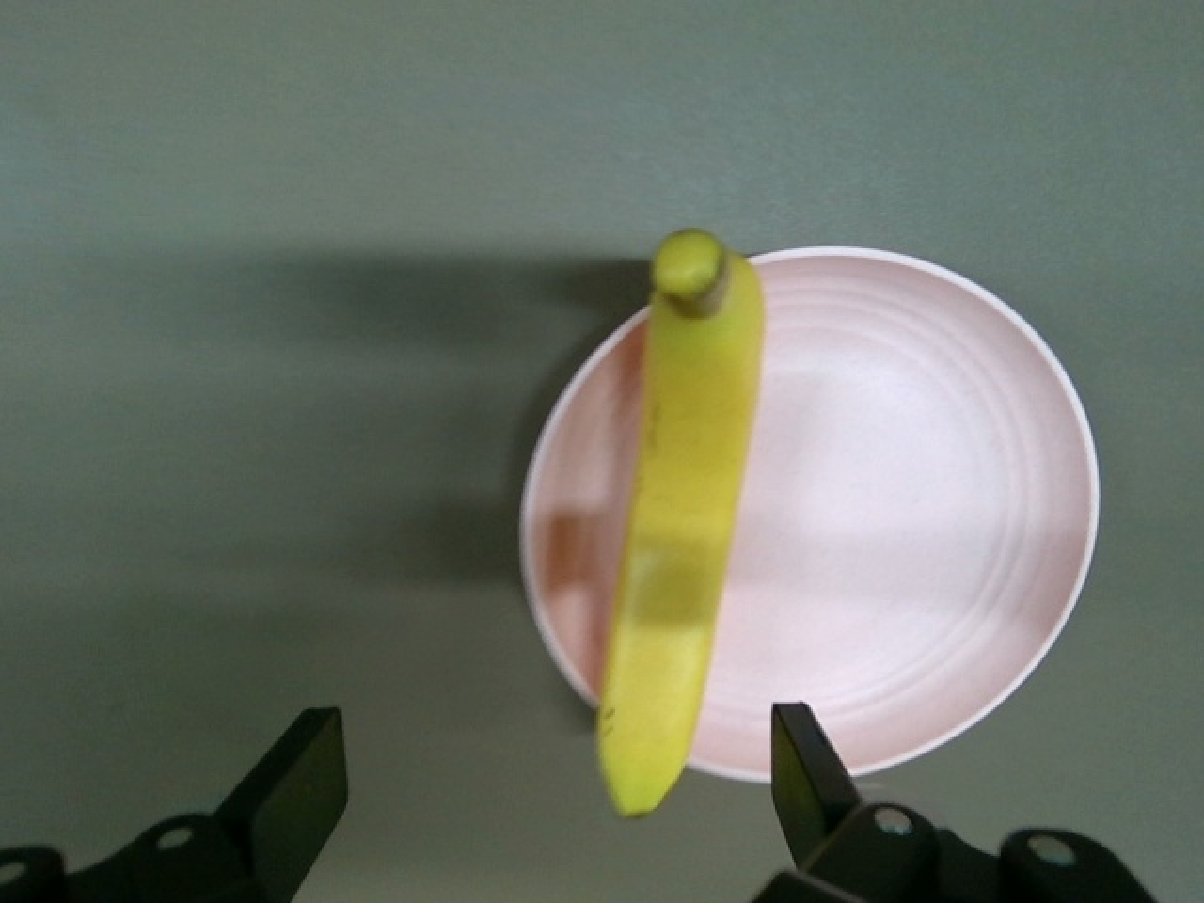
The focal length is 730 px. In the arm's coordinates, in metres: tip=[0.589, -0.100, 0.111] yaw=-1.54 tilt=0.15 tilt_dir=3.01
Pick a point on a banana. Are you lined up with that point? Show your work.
Banana: at (708, 309)
Going straight down, the gripper lands at: (580, 544)
Gap right in the image: about 0.036 m
Gap up in the image: about 0.088 m
Image right, in the arm's axes = (cos(yaw), sin(yaw)) = (cos(-1.54), sin(-1.54)) = (0.031, -1.000)
Image up, in the arm's axes = (-sin(yaw), cos(yaw)) = (1.000, 0.031)
Move = gap right * image right + gap up * image up = 0.036 * (0.031, -1.000) + 0.088 * (1.000, 0.031) = (0.089, -0.033) m
Target = tip + move = (0.589, -0.100) + (0.089, -0.033) = (0.678, -0.133) m
Distance to move = sqrt(0.089^2 + (-0.033)^2) = 0.095 m
Lined up (within 0.02 m)? 0.095 >= 0.02, so no
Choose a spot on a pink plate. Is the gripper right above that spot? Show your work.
Pink plate: at (922, 503)
Going straight down, the gripper lands at: (580, 544)
Gap right in the image: about 0.124 m
Gap up in the image: about 0.013 m
Image right, in the arm's axes = (cos(yaw), sin(yaw)) = (cos(-1.54), sin(-1.54)) = (0.031, -1.000)
Image up, in the arm's axes = (-sin(yaw), cos(yaw)) = (1.000, 0.031)
Move = gap right * image right + gap up * image up = 0.124 * (0.031, -1.000) + 0.013 * (1.000, 0.031) = (0.017, -0.124) m
Target = tip + move = (0.589, -0.100) + (0.017, -0.124) = (0.606, -0.224) m
Distance to move = sqrt(0.017^2 + (-0.124)^2) = 0.125 m
Lined up (within 0.02 m)? 0.125 >= 0.02, so no
